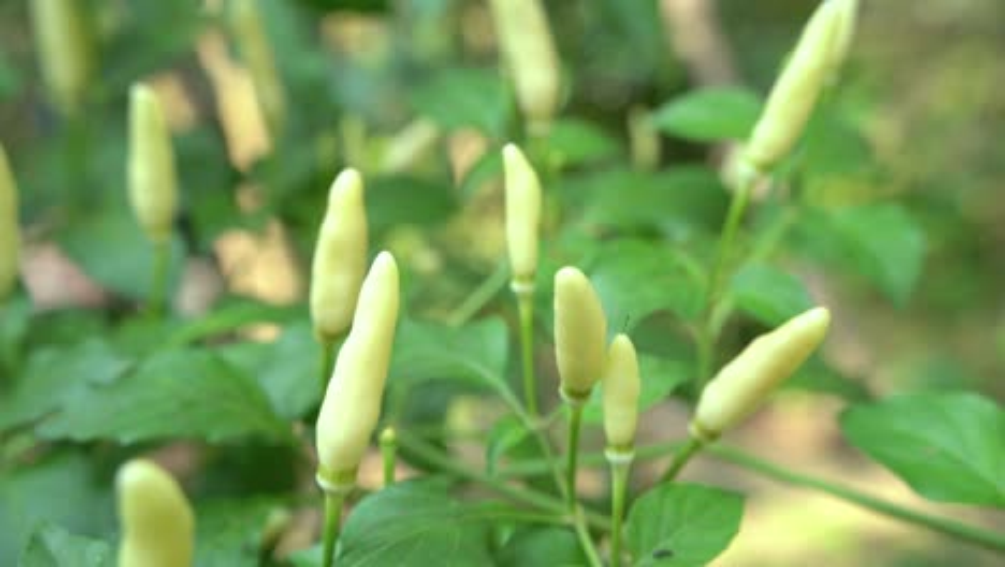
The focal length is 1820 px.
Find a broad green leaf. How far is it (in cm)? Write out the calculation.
Location: (170, 404)
Opposite edges: (39, 426), (267, 400)
Size in the image = √((267 − 39)² + (426 − 400)²) = 229 px
Actual size ≈ 4.5 cm
Depth = focal length × actual size ÷ size in the image = 1820 × 4.5 ÷ 229 = 35.8 cm
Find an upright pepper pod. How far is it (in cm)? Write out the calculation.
Location: (359, 379)
Opposite edges: (327, 490), (389, 254)
Size in the image = √((389 − 327)² + (490 − 254)²) = 244 px
Actual size ≈ 4.1 cm
Depth = focal length × actual size ÷ size in the image = 1820 × 4.1 ÷ 244 = 30.6 cm
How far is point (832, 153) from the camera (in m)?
0.461
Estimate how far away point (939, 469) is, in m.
0.360
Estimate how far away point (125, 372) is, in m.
0.369
